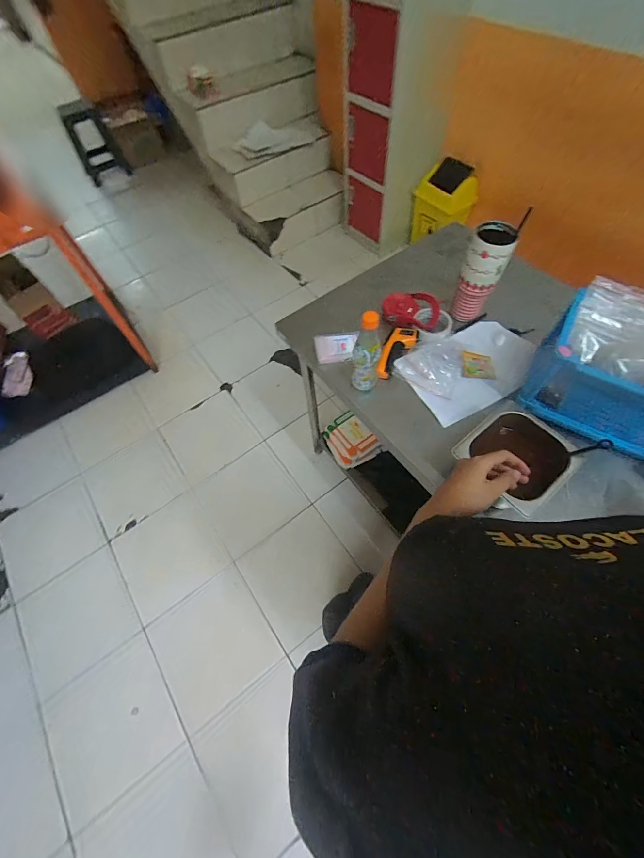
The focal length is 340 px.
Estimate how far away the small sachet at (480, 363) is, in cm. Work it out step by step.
Edges: (462, 367), (494, 367)
Real span ≈ 7.6 cm
Span in pixels = 494 - 462 = 32 px
Depth = focal length × real span / span in pixels = 340 × 7.6 / 32 = 80.8 cm
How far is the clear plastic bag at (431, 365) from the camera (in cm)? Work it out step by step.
Edges: (393, 368), (462, 368)
Real span ≈ 16.6 cm
Span in pixels = 462 - 393 = 69 px
Depth = focal length × real span / span in pixels = 340 × 16.6 / 69 = 81.8 cm
